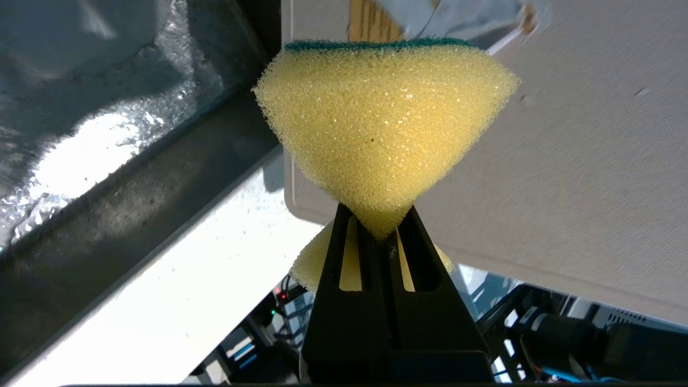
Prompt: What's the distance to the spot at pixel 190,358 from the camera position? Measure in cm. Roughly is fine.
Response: Along the camera's viewing axis, the spot at pixel 190,358 is 29 cm out.

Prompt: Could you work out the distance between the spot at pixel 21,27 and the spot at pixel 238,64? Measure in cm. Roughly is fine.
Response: Straight-line distance, the spot at pixel 21,27 to the spot at pixel 238,64: 22 cm.

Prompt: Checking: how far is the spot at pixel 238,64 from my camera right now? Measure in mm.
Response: The camera is separated from the spot at pixel 238,64 by 482 mm.

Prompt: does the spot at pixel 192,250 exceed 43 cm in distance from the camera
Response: No.

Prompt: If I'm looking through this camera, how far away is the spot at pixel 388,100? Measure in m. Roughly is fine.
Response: Along the camera's viewing axis, the spot at pixel 388,100 is 0.08 m out.

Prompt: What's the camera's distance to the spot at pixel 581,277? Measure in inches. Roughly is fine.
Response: The spot at pixel 581,277 has a depth from the camera of 8 in.

